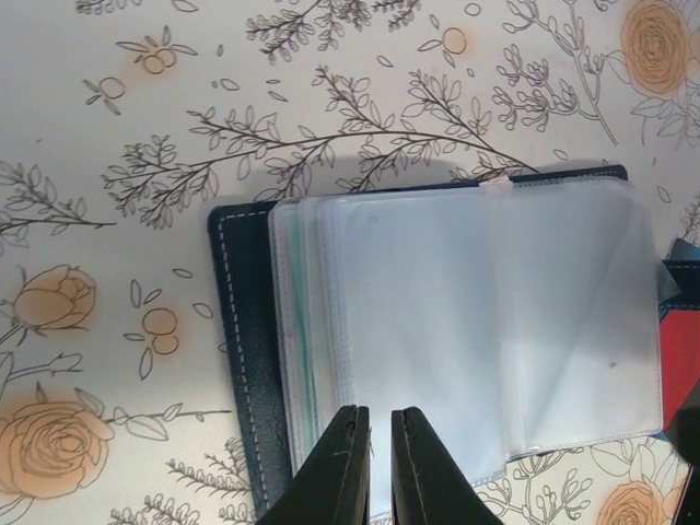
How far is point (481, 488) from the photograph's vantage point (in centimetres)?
17.2

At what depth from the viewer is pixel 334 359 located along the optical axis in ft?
0.436

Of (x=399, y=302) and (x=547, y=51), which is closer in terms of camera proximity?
(x=399, y=302)

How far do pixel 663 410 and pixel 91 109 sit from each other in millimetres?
240

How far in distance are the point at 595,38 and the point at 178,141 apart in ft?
0.522

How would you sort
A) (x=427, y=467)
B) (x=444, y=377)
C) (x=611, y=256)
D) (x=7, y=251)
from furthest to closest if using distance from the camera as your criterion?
1. (x=611, y=256)
2. (x=444, y=377)
3. (x=7, y=251)
4. (x=427, y=467)

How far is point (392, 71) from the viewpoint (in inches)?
6.02

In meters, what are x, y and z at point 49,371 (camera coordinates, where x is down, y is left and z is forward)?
(0.029, 0.079, 0.128)

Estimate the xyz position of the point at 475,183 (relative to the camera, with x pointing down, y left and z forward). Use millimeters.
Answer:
(-28, -44, 164)

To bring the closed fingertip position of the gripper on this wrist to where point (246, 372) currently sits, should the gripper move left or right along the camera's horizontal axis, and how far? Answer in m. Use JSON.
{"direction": "left", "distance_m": 0.037}

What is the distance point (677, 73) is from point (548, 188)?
0.092m

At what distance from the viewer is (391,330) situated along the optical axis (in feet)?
0.453

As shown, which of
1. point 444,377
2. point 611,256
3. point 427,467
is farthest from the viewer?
point 611,256

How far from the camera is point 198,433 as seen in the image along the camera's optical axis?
140 millimetres

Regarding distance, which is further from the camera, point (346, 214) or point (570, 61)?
point (570, 61)

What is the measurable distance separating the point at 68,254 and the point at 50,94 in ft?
0.136

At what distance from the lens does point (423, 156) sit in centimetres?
15.8

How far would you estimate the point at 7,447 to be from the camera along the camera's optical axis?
12.6 centimetres

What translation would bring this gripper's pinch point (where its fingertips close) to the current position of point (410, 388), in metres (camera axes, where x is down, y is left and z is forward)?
(0.004, -0.012, 0.046)

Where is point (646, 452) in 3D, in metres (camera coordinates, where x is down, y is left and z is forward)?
(0.082, -0.129, 0.197)

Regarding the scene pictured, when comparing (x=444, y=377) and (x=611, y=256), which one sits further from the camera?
(x=611, y=256)

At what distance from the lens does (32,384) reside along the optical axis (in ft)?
0.416

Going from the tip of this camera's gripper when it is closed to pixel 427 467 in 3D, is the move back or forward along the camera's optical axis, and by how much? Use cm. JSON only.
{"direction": "back", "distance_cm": 2.9}

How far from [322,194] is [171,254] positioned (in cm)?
4.7

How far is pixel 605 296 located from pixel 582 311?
11 mm

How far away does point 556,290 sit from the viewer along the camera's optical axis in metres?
0.162

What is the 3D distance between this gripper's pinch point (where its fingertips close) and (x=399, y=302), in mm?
50
